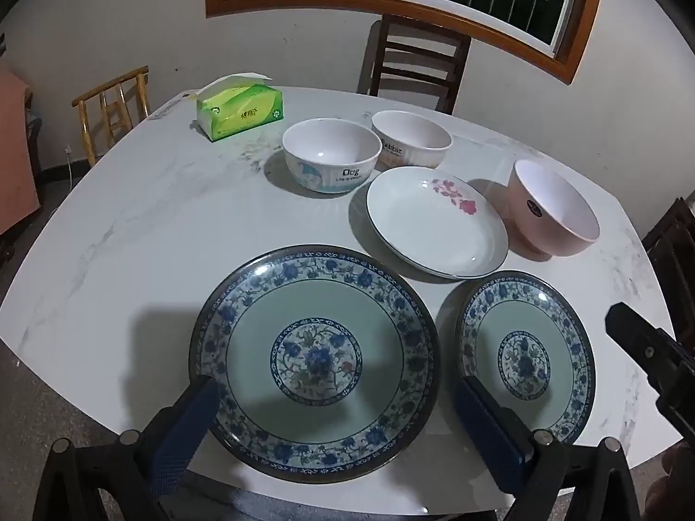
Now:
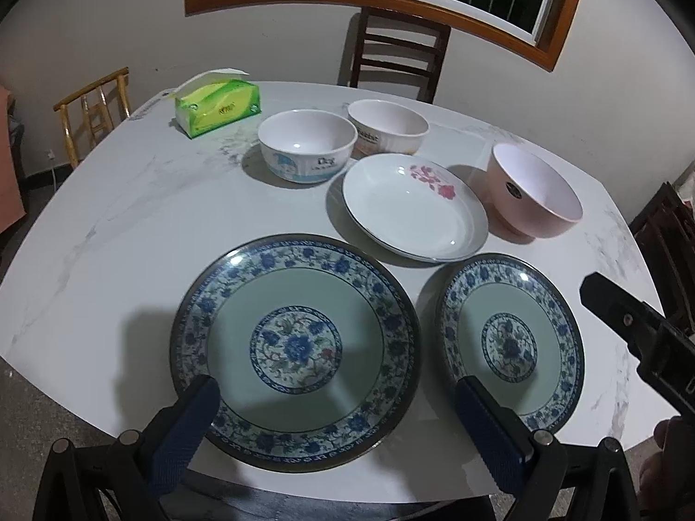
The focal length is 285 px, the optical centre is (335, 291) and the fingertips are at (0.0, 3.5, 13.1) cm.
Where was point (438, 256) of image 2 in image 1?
[459, 273]
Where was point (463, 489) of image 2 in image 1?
[469, 503]
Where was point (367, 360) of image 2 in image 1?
[386, 375]
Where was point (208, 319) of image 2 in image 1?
[229, 327]
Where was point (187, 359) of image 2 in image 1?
[206, 367]
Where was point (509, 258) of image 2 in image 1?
[528, 276]
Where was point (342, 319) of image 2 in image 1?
[363, 332]
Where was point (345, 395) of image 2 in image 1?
[364, 409]
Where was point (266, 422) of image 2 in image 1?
[284, 433]
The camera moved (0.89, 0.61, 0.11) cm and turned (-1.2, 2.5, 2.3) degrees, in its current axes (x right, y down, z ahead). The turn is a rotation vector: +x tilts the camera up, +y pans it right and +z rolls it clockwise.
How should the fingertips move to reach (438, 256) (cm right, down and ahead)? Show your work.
Match in image 1: (459, 273)
Lens distortion: small
With the camera's turn undone = (459, 273) rotated by (1.2, -2.5, -2.3) degrees = (444, 263)
Disparity in y = 263 − 256 = 7 px, too small to triangulate
Estimated depth ≈ 28.3 cm
Right of the camera ≈ 10.7 cm
Down from the camera ≈ -3.6 cm
Offset = (right, down, depth) − fingertips = (10.7, -3.6, 28.3) − (0.0, 3.5, 13.1) = (10.7, -7.1, 15.2) cm
Would the fingertips close on that exact spot? no
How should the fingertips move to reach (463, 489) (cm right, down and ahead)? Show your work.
Match in image 1: (469, 503)
Lens distortion: too large to triangulate
Estimated depth ≈ 17.7 cm
Right of the camera ≈ 10.6 cm
Down from the camera ≈ 16.4 cm
Offset = (right, down, depth) − fingertips = (10.6, 16.4, 17.7) − (0.0, 3.5, 13.1) = (10.6, 12.9, 4.6) cm
Would the fingertips close on that exact spot? no
